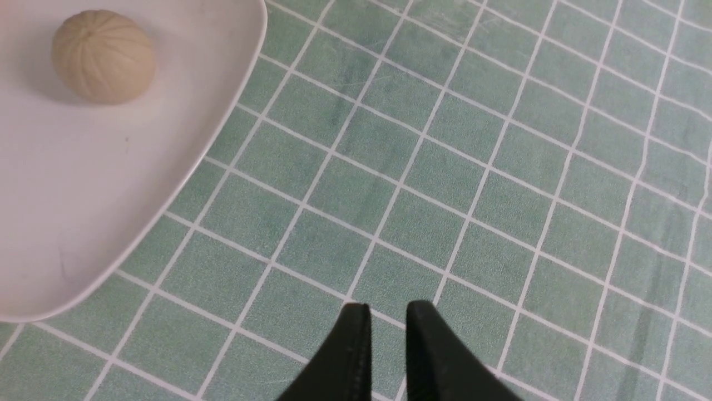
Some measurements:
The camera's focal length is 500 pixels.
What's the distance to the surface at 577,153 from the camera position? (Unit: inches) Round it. I'd estimate 14 in.
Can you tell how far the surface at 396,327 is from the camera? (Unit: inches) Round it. 12 in from the camera.
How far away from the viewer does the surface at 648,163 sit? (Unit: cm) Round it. Estimated at 36 cm.
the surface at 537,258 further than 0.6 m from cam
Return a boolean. false
